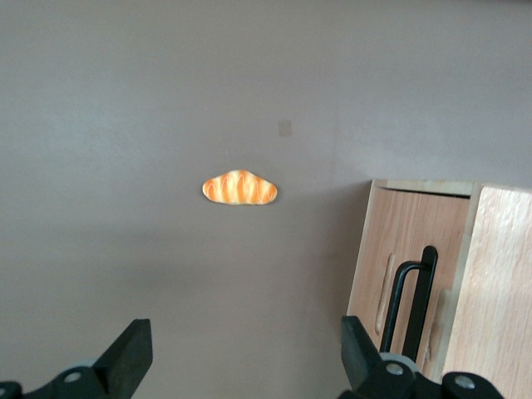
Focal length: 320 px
What would you say the width of the roll @ (x=239, y=189) is?
(A) 180 millimeters
(B) 107 millimeters
(C) 303 millimeters
(D) 63 millimeters
D
How much length does the roll @ (x=239, y=189) have?
(A) 135 millimeters
(B) 69 millimeters
A
How far back from the lens is the long black handle @ (x=418, y=295)?
(A) 367 millimeters
(B) 692 millimeters
A
How far away from the viewer does the roll @ (x=239, y=189) sit?
(A) 579 millimeters
(B) 283 millimeters
(C) 1183 millimeters
A
